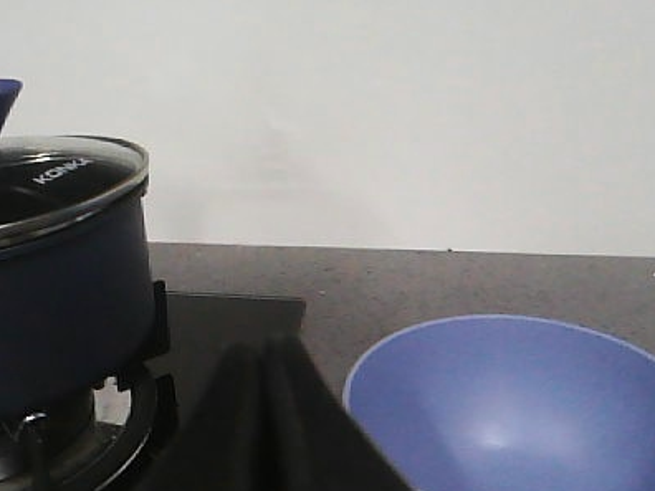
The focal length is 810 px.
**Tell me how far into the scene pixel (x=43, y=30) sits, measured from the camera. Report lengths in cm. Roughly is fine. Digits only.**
62

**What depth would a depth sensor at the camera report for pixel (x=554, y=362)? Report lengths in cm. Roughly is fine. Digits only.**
42

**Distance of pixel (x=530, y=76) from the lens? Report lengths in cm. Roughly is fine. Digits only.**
62

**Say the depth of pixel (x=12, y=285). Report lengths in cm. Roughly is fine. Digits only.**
33

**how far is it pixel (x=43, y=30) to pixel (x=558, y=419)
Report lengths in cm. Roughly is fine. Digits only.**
47

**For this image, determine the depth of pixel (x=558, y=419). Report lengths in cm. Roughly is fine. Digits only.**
43

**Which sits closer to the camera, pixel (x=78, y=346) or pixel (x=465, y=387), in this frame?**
pixel (x=78, y=346)

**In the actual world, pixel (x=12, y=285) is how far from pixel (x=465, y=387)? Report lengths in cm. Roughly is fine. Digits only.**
23

